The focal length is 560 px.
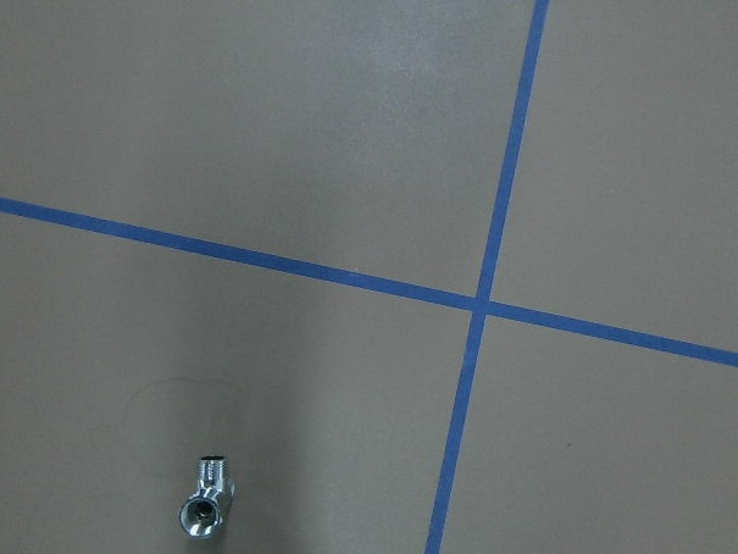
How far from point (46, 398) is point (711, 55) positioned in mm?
548

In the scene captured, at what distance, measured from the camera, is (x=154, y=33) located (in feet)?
1.331

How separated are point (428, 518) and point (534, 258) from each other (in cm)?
20.1

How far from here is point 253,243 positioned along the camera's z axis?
40.2 centimetres

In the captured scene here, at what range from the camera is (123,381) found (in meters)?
0.392

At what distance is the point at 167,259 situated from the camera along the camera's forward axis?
15.67 inches

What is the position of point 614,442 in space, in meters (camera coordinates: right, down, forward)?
(0.177, 0.120, 0.408)

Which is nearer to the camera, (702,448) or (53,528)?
(53,528)

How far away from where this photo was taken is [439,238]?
0.409 meters

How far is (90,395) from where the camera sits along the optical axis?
390 mm

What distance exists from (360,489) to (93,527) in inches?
7.28

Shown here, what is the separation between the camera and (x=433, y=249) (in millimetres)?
408

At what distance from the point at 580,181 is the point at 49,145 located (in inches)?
15.14

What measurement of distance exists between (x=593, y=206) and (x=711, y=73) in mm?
140

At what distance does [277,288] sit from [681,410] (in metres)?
0.307

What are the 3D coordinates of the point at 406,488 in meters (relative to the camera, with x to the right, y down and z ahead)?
(0.027, 0.149, 0.399)

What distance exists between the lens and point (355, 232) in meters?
0.406

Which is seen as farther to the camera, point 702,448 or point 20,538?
point 702,448

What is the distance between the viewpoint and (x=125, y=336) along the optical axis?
394 millimetres

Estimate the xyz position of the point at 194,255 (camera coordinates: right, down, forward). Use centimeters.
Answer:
(-12.4, -1.5, 39.9)
